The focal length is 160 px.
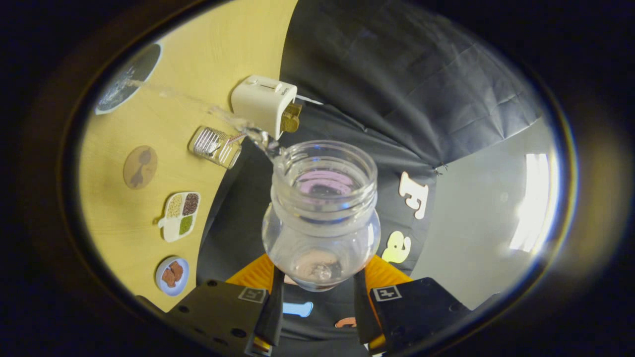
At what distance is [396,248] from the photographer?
0.851m

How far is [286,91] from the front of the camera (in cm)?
36.2

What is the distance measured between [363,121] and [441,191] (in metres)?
0.853

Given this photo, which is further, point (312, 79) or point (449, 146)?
point (449, 146)

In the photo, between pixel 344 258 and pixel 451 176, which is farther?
pixel 451 176

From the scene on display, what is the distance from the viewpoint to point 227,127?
0.422 metres

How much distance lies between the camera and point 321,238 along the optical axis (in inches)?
3.04

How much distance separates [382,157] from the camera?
96.6 centimetres

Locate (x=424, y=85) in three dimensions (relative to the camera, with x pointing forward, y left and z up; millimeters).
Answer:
(564, -540, 603)

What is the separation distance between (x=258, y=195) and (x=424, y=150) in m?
1.162

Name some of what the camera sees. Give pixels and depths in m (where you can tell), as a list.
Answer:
- cup [215, 145]: 0.295 m
- tilted bottle [321, 213]
- table [208, 50]

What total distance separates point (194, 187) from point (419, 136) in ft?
4.061

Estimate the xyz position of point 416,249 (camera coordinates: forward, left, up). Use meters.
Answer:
(0.902, -0.652, -0.508)

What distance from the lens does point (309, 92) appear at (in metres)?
0.858

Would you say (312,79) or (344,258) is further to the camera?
(312,79)

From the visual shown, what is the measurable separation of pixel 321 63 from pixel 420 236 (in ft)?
4.529

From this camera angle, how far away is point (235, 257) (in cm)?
58.4

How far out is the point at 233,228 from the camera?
62.4 cm
